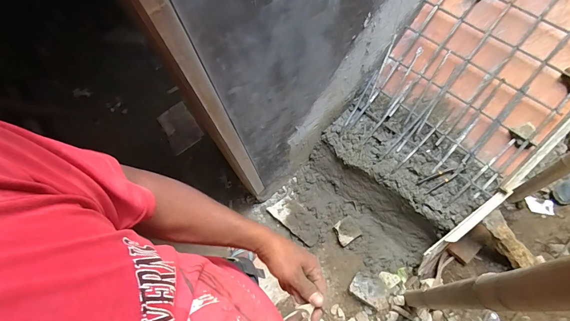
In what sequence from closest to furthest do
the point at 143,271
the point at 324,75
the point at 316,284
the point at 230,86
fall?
the point at 143,271
the point at 316,284
the point at 230,86
the point at 324,75

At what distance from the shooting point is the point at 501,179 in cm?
125.6

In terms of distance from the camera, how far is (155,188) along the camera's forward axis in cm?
44.7

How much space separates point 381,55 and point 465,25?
1.189 feet

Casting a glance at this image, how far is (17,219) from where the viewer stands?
0.649ft

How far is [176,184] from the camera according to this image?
467 mm

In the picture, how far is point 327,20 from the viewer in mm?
914

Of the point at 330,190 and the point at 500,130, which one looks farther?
the point at 330,190

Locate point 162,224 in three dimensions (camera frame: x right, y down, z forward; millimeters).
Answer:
(-182, 95, 449)

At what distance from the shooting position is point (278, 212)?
5.003ft

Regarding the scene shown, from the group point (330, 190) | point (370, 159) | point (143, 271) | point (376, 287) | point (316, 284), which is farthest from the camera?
point (330, 190)

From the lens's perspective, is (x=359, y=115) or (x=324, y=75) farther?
(x=359, y=115)

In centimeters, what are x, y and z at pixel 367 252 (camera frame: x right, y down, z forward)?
(38.6, 43.0, 141.5)

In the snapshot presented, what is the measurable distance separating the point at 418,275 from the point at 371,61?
98.8 cm

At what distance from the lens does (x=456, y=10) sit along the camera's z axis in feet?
4.393

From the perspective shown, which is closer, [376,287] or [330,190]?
[376,287]

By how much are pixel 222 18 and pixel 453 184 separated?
3.809 feet

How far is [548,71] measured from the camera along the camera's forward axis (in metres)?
1.204

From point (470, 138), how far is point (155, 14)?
1.316m

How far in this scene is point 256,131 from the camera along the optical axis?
3.393 feet

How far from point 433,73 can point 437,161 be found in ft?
1.283

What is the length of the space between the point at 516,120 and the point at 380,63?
0.624 m

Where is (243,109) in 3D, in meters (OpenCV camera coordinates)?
(-0.123, -0.151, 0.892)
